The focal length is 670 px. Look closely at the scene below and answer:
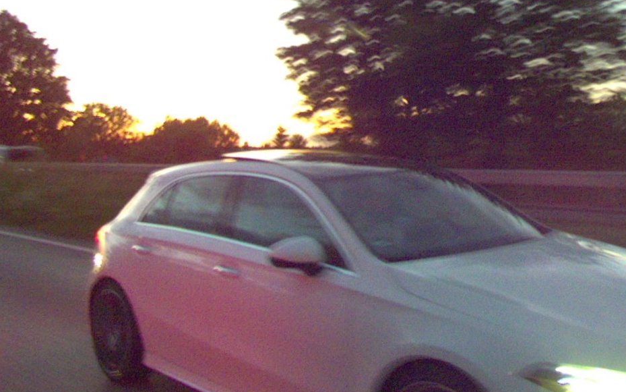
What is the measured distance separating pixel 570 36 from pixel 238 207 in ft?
53.3

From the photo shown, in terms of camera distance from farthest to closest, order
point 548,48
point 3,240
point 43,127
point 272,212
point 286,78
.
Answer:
point 43,127
point 286,78
point 548,48
point 3,240
point 272,212

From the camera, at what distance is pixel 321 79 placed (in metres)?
26.4

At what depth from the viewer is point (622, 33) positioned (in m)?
17.0

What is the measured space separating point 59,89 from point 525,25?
52.8 m

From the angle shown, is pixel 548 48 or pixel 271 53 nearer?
pixel 548 48

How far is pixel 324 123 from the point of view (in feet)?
102

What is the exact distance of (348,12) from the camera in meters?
25.4

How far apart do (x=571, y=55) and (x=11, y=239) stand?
15.2m

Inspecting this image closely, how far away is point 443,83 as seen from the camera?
87.5 feet

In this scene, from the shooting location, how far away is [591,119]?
69.4 feet

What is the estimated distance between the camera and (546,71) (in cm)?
1850

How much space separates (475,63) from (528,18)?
2.36 meters

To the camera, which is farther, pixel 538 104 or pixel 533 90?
pixel 538 104

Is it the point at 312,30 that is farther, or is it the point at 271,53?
the point at 271,53

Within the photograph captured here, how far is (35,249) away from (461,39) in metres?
14.1

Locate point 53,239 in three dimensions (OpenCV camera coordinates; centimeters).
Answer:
(-433, 68, 1229)

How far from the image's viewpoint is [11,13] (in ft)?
197

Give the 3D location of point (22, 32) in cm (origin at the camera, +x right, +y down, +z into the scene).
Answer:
(-2453, -1377, 6093)

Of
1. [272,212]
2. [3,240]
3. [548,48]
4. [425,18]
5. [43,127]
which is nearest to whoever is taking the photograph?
[272,212]

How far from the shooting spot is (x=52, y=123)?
59372 mm

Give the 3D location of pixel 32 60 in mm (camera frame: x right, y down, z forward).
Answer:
(-23248, -11174, 59912)

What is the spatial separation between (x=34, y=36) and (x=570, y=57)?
54.5 meters
